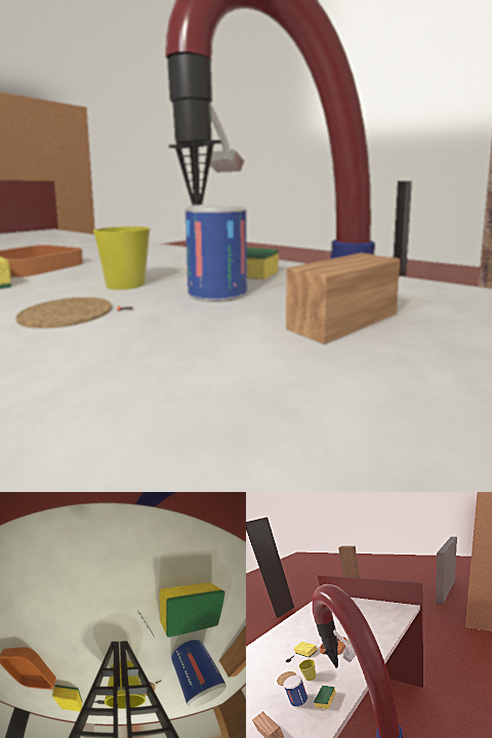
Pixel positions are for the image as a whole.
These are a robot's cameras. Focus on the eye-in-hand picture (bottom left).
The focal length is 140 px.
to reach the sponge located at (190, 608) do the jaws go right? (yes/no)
Yes.
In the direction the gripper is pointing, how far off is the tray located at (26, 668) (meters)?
Roughly 0.081 m.
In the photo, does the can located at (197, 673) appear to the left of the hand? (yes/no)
No.
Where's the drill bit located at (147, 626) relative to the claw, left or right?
Right.
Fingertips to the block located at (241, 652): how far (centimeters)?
Roughly 31.6 cm.
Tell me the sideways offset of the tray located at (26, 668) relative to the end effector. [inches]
9.2 in to the left.
